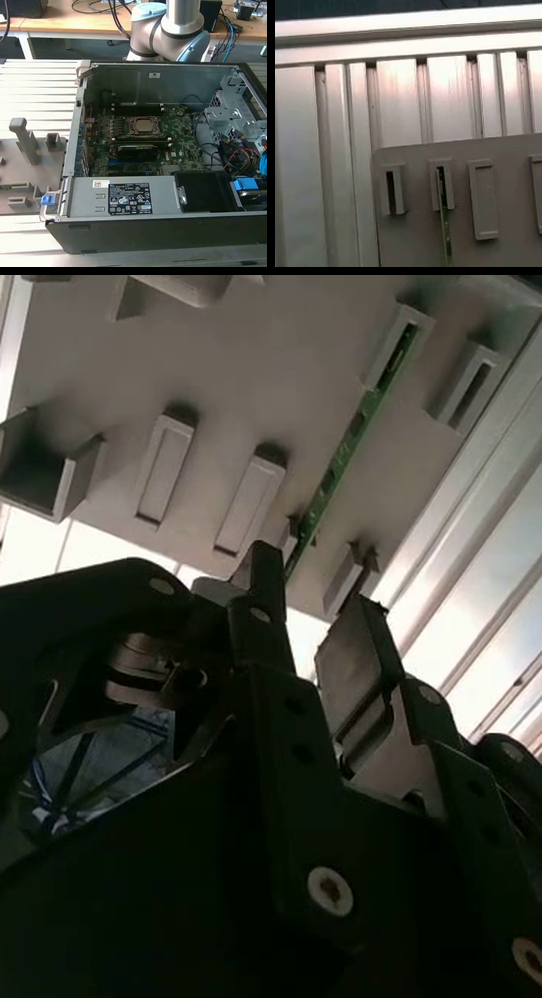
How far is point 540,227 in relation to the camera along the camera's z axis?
296mm

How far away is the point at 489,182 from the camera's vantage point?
0.305 meters

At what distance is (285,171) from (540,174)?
196mm

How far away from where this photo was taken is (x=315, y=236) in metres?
0.331

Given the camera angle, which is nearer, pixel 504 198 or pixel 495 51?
pixel 504 198

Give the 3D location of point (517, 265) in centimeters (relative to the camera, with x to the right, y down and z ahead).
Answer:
(8.2, 10.0, 30.4)

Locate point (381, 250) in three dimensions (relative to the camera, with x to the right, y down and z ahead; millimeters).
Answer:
(-20, 89, 319)

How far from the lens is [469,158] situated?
314mm

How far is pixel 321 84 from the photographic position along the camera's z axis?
349mm

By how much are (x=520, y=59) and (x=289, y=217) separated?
22.1 centimetres

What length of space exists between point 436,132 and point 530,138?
2.86 inches

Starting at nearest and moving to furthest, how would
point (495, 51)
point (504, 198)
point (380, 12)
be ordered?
1. point (504, 198)
2. point (495, 51)
3. point (380, 12)

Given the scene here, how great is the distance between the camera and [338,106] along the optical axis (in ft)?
1.115

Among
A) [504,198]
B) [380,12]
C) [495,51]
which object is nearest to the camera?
[504,198]

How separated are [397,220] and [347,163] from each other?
60 millimetres

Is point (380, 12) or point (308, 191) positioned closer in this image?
point (308, 191)

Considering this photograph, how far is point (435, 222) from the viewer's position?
31.5 cm

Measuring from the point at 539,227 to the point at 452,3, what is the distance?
100.3cm

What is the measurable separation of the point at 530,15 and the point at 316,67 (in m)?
0.175

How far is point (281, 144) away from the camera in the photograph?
1.120ft

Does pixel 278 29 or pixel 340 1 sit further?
pixel 340 1

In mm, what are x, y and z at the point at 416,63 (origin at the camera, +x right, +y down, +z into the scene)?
(7, -55, 338)

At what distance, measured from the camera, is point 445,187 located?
0.976 ft
